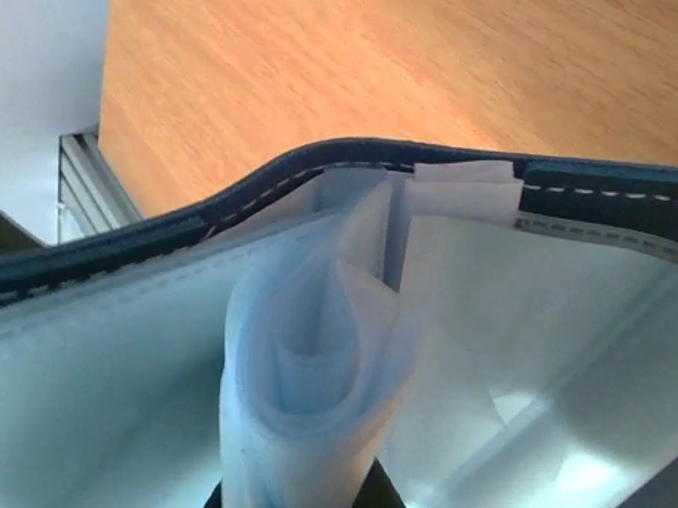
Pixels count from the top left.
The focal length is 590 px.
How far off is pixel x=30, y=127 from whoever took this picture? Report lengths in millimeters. roughly 503 millimeters
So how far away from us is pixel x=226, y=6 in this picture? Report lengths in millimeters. roughly 286 millimeters
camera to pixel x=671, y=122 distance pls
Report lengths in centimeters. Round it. roughly 15 centimeters
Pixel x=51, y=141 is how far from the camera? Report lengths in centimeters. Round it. roughly 53 centimeters
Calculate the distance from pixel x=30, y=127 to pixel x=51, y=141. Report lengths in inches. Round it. roughly 1 inch
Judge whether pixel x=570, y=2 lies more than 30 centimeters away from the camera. no
